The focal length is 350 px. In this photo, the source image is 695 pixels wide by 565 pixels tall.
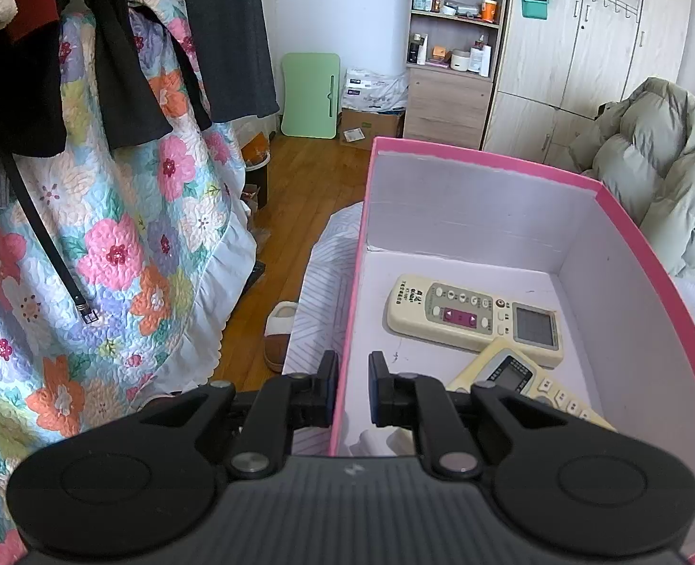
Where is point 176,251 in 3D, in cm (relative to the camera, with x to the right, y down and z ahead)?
(-45.2, -8.0, 86.1)

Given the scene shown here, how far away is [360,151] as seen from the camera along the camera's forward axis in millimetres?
2082

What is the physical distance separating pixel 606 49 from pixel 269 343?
209.9 cm

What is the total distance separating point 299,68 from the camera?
76.38 inches

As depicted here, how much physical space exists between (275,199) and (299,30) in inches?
45.21

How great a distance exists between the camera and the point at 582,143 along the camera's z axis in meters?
1.037

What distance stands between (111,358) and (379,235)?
0.692 metres

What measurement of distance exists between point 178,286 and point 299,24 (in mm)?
1816

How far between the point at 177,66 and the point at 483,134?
63.37 inches

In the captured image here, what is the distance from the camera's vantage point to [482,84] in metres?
1.544

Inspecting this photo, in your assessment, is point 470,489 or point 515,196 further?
point 515,196

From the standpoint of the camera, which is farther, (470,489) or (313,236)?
(313,236)

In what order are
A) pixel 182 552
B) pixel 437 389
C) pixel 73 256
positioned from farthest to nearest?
pixel 73 256
pixel 437 389
pixel 182 552

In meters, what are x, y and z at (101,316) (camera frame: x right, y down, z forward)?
(-0.503, 0.072, 0.598)

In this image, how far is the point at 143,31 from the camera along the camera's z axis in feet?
1.854

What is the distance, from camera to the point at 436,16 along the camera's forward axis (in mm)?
1469

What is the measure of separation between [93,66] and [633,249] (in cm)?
87.2

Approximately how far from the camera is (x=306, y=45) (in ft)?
6.028

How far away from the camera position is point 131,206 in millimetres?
636

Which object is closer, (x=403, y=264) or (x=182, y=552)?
(x=182, y=552)

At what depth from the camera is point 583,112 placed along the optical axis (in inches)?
56.94

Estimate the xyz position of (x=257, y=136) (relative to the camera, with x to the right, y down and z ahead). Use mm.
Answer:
(-381, -614, 1382)

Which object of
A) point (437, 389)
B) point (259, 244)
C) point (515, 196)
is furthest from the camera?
point (259, 244)
